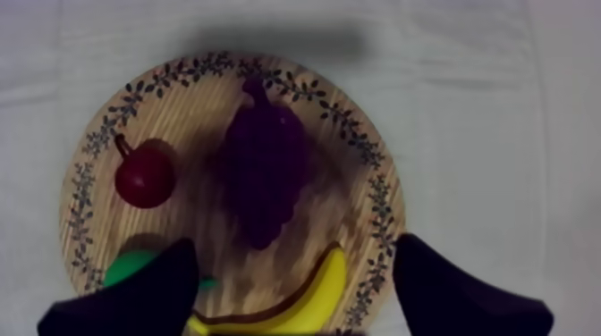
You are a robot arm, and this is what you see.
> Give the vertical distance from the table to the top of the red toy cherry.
1.7 in
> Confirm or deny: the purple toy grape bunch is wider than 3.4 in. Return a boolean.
false
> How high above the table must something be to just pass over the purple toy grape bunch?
1.8 in
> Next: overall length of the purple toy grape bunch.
4.0 in
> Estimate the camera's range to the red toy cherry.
9.0 in
